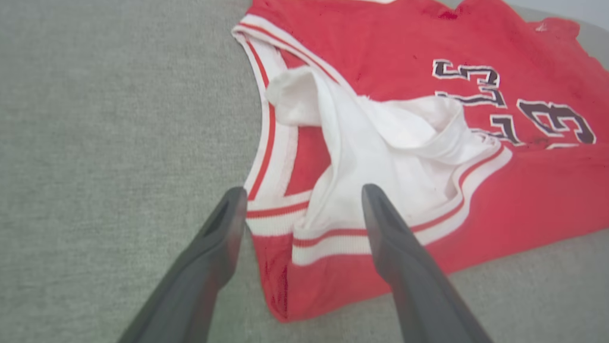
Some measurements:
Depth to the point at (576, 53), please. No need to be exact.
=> 31 centimeters
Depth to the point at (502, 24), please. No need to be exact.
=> 29 centimeters
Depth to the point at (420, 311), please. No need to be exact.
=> 6 centimeters
